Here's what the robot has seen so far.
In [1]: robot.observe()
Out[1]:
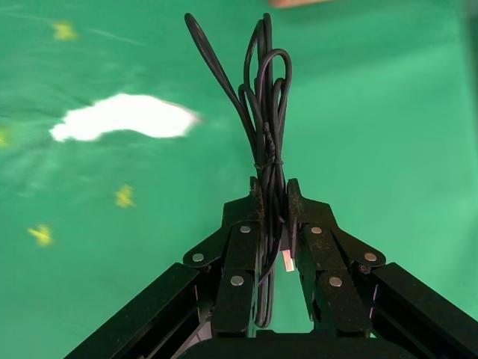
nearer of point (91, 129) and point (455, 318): point (455, 318)
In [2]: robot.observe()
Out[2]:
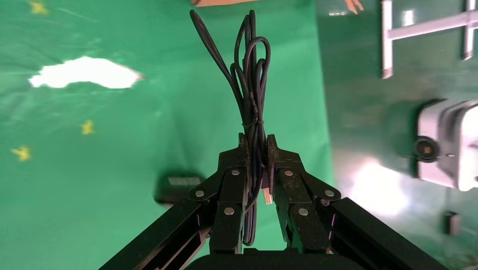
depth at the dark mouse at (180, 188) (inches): 13.1
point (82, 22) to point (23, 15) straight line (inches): 1.9
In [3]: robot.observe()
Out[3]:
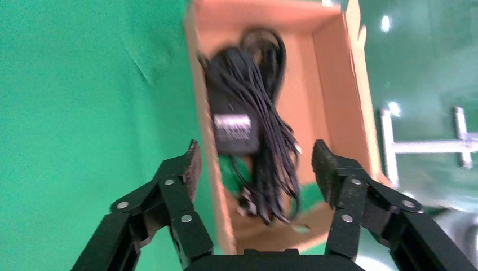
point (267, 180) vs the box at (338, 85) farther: box at (338, 85)
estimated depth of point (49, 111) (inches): 8.2
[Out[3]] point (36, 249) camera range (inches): 7.7
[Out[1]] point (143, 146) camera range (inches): 10.0
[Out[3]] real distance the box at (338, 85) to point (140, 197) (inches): 11.4
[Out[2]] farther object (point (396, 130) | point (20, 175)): point (396, 130)
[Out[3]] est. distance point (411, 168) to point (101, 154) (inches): 17.9
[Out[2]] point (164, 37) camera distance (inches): 11.5
